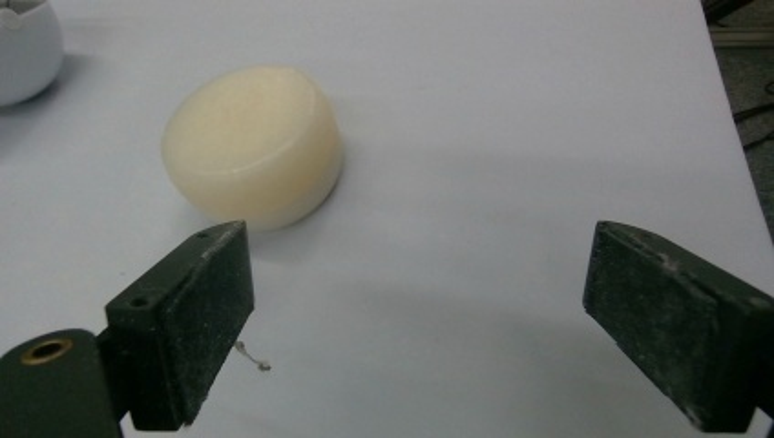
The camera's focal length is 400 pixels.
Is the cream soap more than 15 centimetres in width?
no

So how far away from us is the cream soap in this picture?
approximately 13.5 centimetres

